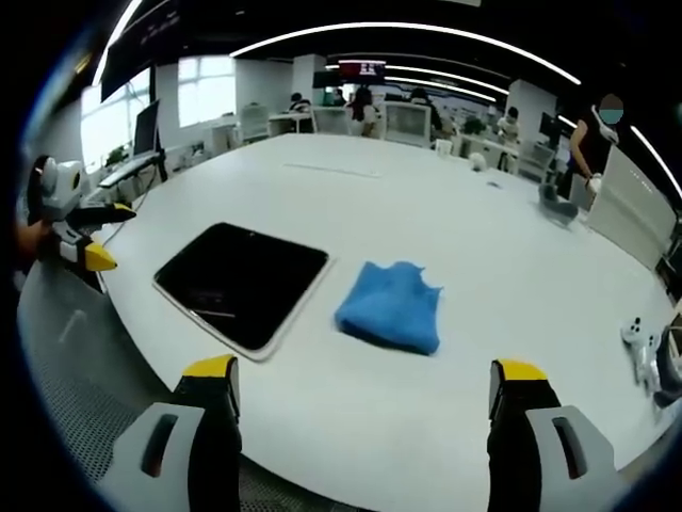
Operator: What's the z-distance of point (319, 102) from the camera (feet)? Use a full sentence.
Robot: The camera is separated from point (319, 102) by 11.1ft.
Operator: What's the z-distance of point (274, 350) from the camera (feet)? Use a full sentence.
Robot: The camera is separated from point (274, 350) by 0.6ft.
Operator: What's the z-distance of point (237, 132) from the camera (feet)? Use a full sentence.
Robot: The camera is separated from point (237, 132) by 9.9ft.
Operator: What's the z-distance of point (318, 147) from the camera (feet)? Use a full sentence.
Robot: The camera is separated from point (318, 147) by 2.7ft.
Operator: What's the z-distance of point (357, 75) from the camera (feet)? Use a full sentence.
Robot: The camera is separated from point (357, 75) by 7.3ft.
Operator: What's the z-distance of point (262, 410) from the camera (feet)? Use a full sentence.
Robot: The camera is separated from point (262, 410) by 0.5ft.
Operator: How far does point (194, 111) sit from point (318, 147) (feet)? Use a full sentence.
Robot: From point (318, 147) to point (194, 111) it is 16.5ft.
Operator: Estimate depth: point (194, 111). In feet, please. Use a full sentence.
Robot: In camera coordinates, point (194, 111) has a depth of 10.4ft.
